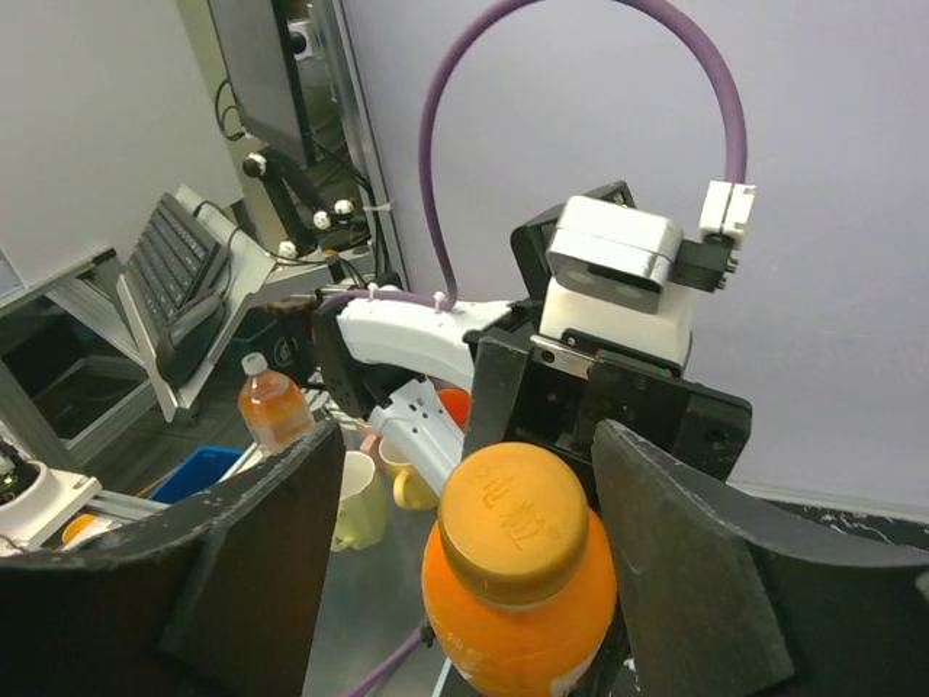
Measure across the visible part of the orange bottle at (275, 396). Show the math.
Actual size ≈ 8.7 cm
Endpoints: (241, 413), (298, 386)
Size in the image = √((298 − 241)² + (413 − 386)²) = 63 px
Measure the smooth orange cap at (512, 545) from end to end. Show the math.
Actual size ≈ 4.0 cm
Endpoints: (512, 443), (512, 604)
Size in the image = 604 − 443 = 161 px
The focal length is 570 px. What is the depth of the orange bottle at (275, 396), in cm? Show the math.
Distance from the camera = focal length × actual size / size in the image = 570 × 8.7 / 63 = 78.7 cm
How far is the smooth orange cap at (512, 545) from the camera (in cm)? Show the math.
Distance from the camera = focal length × actual size / size in the image = 570 × 4.0 / 161 = 14.2 cm
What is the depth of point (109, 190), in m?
1.998
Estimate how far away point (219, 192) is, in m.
2.448
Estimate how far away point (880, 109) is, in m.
0.510
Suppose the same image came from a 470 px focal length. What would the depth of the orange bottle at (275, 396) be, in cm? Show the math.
Distance from the camera = focal length × actual size / size in the image = 470 × 8.7 / 63 = 64.9 cm
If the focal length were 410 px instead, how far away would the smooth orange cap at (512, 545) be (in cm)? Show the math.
Distance from the camera = focal length × actual size / size in the image = 410 × 4.0 / 161 = 10.2 cm
